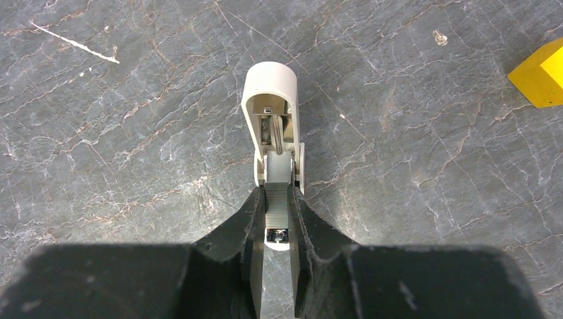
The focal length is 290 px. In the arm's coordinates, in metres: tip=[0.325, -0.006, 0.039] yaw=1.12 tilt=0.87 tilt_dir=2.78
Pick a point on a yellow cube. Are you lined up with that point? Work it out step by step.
Yellow cube: at (536, 78)
Spot straight below the gripper: (278, 190)
Gap right in the image ≈ 0.132 m
Gap up in the image ≈ 0.060 m
Image right, in the arm's axes = (cos(yaw), sin(yaw)) = (cos(1.12), sin(1.12)) = (0.436, 0.900)
Image up, in the arm's axes = (-sin(yaw), cos(yaw)) = (-0.900, 0.436)
Move = gap right · image right + gap up · image up = 0.132 · (0.436, 0.900) + 0.060 · (-0.900, 0.436) = (0.004, 0.145) m
Goal = tip + move = (0.325, -0.006) + (0.004, 0.145) = (0.329, 0.139) m
Length of the move = √(0.004² + 0.145²) = 0.145 m
Lined up (within 0.02 m)? 0.145 ≥ 0.02, so no
